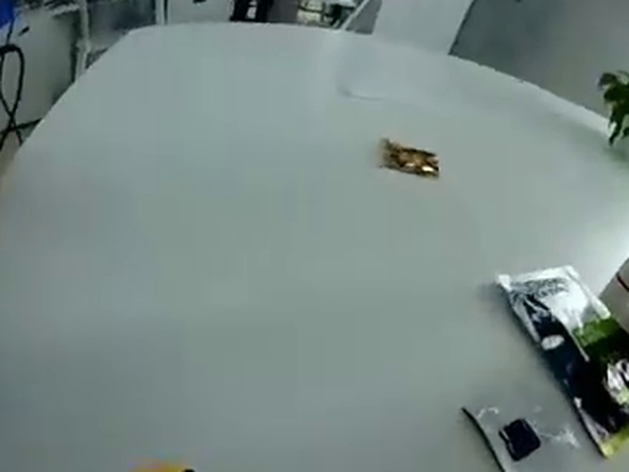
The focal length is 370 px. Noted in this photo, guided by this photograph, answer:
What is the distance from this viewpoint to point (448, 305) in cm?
23.9

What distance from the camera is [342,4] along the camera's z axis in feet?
7.292

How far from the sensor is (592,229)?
376mm

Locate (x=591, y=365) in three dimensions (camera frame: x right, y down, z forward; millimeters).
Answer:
(200, 90, 205)

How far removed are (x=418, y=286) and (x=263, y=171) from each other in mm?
172

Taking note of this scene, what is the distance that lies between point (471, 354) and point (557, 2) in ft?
11.173

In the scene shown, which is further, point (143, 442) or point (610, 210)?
point (610, 210)

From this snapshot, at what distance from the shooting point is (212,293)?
222mm

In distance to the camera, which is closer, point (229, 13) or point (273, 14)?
point (229, 13)

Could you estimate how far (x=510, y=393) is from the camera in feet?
0.615

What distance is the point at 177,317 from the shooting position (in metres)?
0.204

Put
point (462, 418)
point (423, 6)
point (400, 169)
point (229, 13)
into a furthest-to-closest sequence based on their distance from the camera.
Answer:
point (423, 6) > point (229, 13) > point (400, 169) > point (462, 418)

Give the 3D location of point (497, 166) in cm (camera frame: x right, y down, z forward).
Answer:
(23.3, -10.0, 44.3)

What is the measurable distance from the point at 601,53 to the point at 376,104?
8.905 ft

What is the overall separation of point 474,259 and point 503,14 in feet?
11.759

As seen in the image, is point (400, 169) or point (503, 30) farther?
point (503, 30)

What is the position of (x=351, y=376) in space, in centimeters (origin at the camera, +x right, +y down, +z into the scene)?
(1.8, 7.4, 18.9)

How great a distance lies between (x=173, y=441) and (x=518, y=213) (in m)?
0.374

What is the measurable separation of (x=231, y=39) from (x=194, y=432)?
2.651ft

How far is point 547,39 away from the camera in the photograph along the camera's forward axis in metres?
2.377

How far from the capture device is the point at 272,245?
26.0cm

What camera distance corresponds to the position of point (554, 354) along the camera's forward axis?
0.209 meters

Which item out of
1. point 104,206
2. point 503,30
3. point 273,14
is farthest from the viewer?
point 273,14
